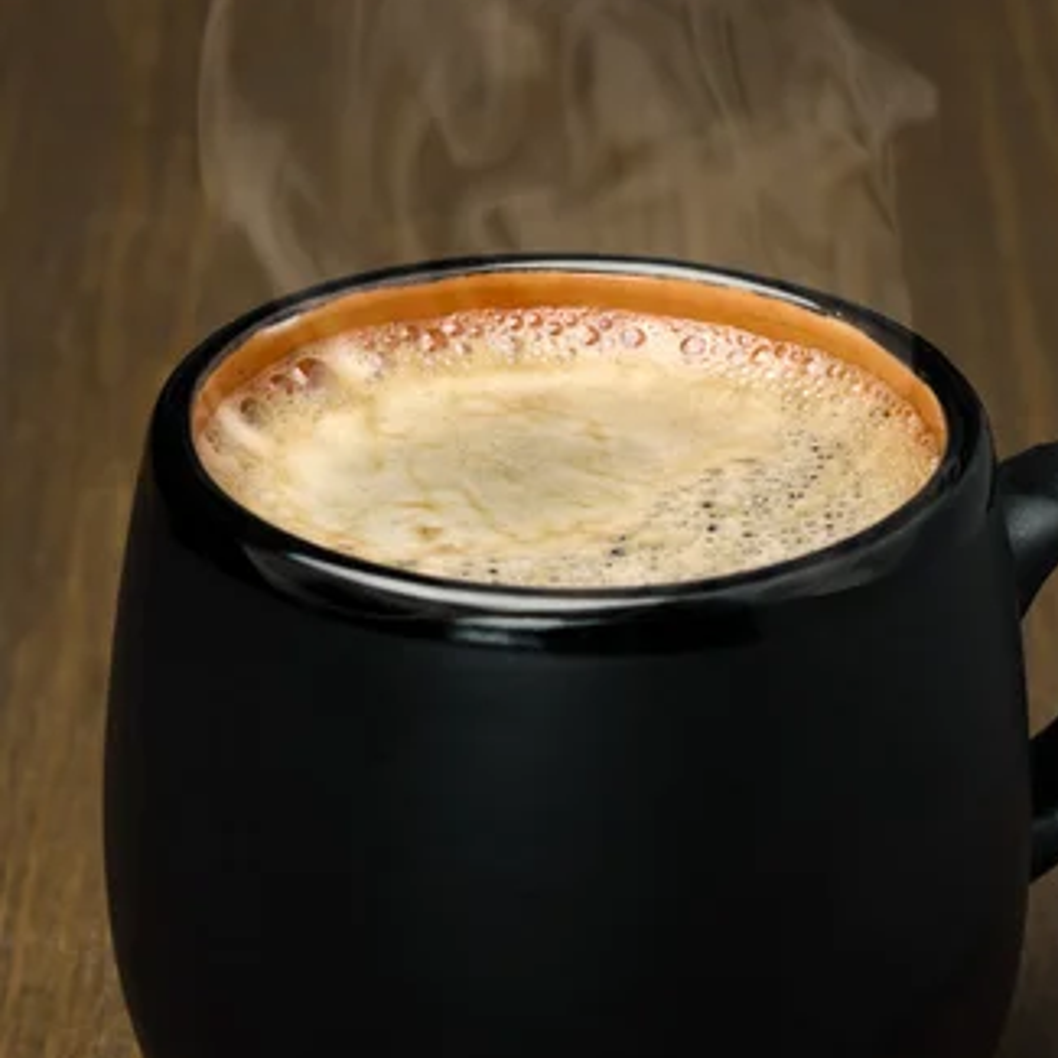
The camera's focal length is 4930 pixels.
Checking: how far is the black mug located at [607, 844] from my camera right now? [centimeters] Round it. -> About 49 centimeters
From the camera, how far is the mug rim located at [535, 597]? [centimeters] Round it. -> About 49 centimeters
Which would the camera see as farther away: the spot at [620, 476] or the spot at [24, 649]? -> The spot at [24, 649]
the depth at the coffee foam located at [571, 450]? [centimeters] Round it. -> About 54 centimeters
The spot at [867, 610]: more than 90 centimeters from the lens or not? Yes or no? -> No
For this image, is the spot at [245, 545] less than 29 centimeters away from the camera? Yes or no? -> No
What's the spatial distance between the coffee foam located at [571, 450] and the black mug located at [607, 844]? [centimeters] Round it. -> About 7 centimeters
